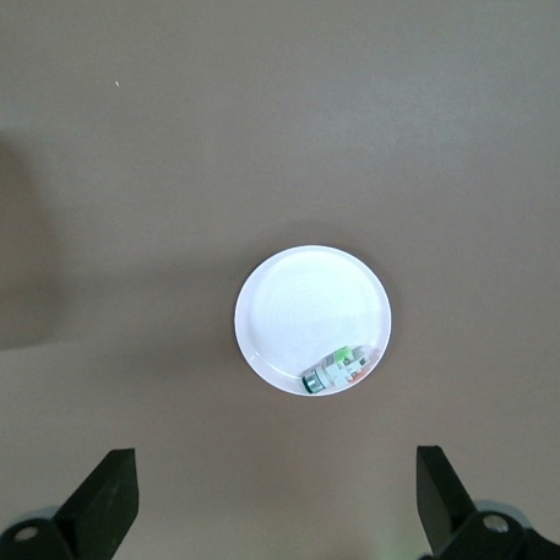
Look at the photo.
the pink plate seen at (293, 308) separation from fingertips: 16.0 inches
